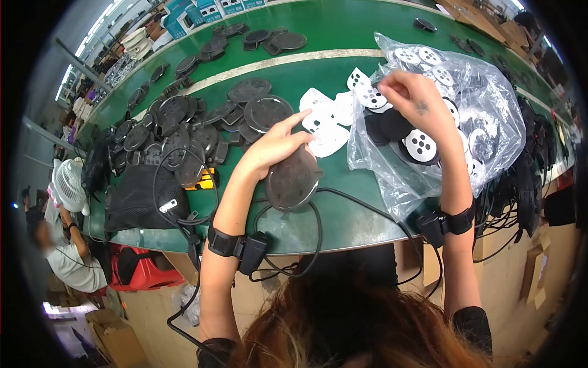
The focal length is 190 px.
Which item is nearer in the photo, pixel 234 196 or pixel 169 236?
pixel 234 196

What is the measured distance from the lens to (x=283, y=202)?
26.1 centimetres

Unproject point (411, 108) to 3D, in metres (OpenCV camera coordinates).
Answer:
(0.132, -0.094, 0.187)

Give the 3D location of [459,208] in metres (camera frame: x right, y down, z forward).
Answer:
(0.218, 0.032, 0.192)

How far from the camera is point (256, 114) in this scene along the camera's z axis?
308 millimetres

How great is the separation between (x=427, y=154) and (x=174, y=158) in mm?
470

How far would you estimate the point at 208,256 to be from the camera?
0.242 metres

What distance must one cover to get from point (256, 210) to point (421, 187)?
0.941 feet

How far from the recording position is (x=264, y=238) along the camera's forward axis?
26.6 cm

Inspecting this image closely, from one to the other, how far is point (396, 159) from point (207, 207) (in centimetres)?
36.1

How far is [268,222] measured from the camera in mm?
301

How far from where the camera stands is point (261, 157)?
0.241m

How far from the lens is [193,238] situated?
0.918 feet

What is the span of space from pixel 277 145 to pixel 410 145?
22.4cm

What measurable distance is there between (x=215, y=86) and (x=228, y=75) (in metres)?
0.041

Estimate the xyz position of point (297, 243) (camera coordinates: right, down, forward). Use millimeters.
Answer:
(-7, 91, 289)

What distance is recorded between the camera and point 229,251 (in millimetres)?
250

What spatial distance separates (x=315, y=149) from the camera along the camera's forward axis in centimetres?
30.9

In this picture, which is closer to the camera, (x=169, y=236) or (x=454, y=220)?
(x=454, y=220)

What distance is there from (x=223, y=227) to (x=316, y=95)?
0.274 meters
